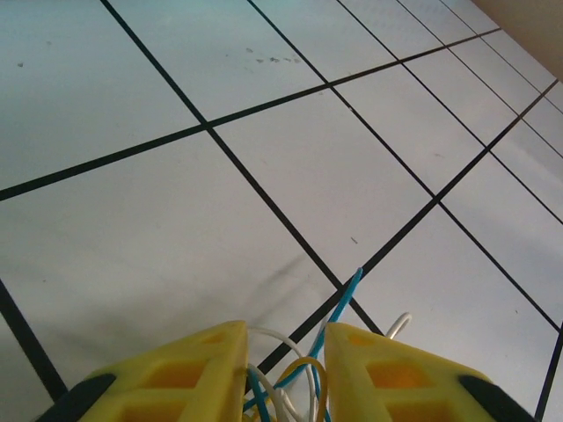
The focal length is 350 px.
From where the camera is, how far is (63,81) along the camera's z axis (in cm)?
14.9

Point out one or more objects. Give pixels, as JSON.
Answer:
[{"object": "cables", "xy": [295, 373]}]

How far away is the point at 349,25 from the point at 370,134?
0.409 feet

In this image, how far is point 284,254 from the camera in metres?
0.15

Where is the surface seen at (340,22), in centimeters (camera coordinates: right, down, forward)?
(5.0, -15.6, 28.2)

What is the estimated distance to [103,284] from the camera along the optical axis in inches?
4.51

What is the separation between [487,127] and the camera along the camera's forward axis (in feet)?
0.96

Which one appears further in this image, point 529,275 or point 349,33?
point 349,33

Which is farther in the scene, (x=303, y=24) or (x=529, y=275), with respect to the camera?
(x=303, y=24)

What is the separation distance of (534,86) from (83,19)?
454mm

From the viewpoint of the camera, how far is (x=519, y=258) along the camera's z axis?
21.4 cm

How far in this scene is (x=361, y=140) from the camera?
211 mm

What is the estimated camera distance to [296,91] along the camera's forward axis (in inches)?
8.25

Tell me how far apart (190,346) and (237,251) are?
0.215ft

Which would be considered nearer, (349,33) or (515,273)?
(515,273)

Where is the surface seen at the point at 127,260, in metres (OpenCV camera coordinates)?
(-0.054, 0.017, 0.122)

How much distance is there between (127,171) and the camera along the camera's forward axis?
0.14 metres

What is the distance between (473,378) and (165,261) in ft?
0.33
